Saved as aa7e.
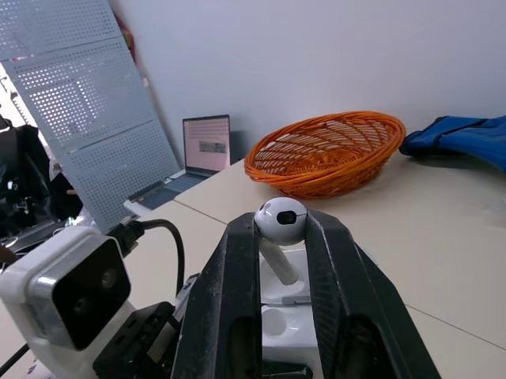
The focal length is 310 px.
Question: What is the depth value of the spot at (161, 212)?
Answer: around 60.7 cm

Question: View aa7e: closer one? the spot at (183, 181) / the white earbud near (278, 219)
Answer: the white earbud near (278, 219)

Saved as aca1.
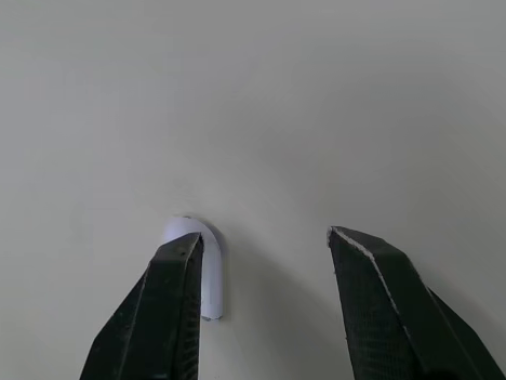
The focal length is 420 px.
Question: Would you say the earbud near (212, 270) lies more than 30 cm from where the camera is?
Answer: no

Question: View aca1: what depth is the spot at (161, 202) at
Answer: around 11.9 cm

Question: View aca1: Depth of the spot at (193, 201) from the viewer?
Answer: around 11.7 cm

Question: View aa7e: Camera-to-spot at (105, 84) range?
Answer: around 115.1 cm

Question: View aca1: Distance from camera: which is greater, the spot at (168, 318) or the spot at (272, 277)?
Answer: the spot at (272, 277)

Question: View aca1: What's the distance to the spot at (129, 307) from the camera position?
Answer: around 6.8 cm

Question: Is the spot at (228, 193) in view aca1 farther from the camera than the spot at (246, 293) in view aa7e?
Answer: yes

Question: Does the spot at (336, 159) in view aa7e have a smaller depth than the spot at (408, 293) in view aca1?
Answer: no

